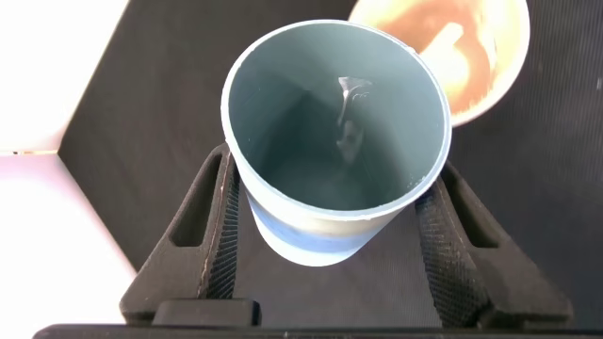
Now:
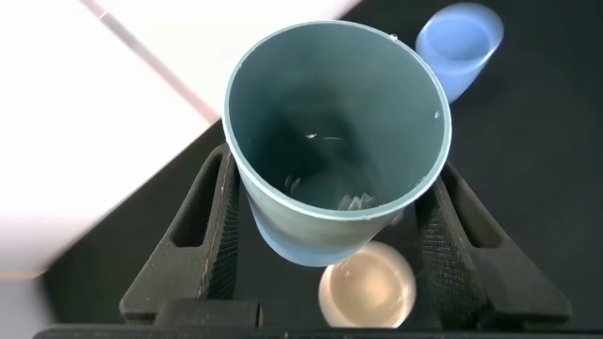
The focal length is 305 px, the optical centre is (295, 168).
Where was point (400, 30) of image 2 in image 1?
out of view
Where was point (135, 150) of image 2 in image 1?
out of view
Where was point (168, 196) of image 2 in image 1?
[145, 30]
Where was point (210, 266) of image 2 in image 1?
on the gripper
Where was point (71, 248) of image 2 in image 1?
[73, 119]
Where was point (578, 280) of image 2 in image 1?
out of view
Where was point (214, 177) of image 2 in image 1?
on the gripper
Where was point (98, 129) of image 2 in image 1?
out of view
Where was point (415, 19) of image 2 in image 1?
out of view
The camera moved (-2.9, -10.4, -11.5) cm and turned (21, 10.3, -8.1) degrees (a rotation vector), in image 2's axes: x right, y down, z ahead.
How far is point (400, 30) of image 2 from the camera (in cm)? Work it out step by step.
Same point in image 1: out of view, so can't triangulate
Depth: about 45.6 cm
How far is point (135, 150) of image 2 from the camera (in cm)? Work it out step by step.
Same point in image 1: out of view, so can't triangulate
Depth: about 44.4 cm
